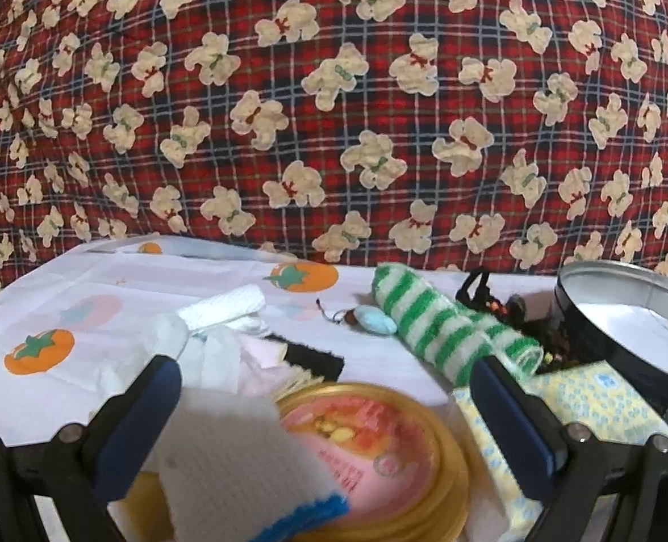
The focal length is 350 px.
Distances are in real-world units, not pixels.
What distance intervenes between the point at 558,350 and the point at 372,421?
0.614 feet

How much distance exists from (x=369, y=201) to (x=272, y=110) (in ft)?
0.530

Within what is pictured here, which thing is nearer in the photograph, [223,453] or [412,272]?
[223,453]

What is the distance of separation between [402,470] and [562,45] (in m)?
0.483

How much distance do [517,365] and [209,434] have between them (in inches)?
7.74

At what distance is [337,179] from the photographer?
0.412 meters

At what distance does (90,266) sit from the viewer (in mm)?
437

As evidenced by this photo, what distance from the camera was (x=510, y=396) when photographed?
3.30 inches

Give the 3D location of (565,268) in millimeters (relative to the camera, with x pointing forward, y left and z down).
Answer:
(318, -253, -1)

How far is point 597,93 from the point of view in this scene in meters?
0.323

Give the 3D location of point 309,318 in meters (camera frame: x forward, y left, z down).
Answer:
(0.353, 0.025, 0.049)

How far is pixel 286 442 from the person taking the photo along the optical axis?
0.119 m

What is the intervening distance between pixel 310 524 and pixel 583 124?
0.510 metres

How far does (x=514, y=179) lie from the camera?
0.394 meters

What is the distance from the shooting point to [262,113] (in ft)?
1.241

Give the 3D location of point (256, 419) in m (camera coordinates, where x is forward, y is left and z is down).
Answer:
(0.128, 0.031, 0.060)

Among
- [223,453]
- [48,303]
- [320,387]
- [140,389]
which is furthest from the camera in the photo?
[48,303]

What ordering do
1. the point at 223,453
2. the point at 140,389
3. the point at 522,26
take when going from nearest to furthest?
the point at 140,389 < the point at 223,453 < the point at 522,26

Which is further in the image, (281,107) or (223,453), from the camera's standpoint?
(281,107)

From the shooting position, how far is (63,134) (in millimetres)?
407

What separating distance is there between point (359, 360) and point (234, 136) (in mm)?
298

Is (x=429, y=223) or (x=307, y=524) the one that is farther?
(x=429, y=223)

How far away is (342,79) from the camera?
355 mm
